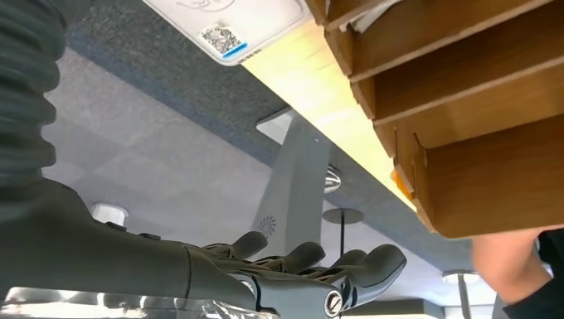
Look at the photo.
which one closer to camera, the surface at (478, 26) or the white card reader near (228, 7)? Use a full sentence.

In the depth comparison of the surface at (478, 26) and the white card reader near (228, 7), the closer one is the surface at (478, 26).

The surface at (357, 223) vs the surface at (231, 128), which is nearer the lens? Use a full sentence.

Of the surface at (357, 223) and the surface at (231, 128), the lower depth value goes to the surface at (231, 128).

What's the z-distance of the surface at (352, 228) from the camera? Report lengths in m. Tell me briefly.

The depth at the surface at (352, 228) is 2.7m.

Estimate the true distance between the surface at (357, 223) and the white card reader near (228, 7). Report lengths in m. Use a full sentence.

Measured point to point, the surface at (357, 223) and the white card reader near (228, 7) are 2.5m apart.

Compare the depth of the surface at (326, 84) and the surface at (97, 82). Which is farther? Use a full sentence.

For the surface at (326, 84) versus the surface at (97, 82), the deeper object is the surface at (97, 82).

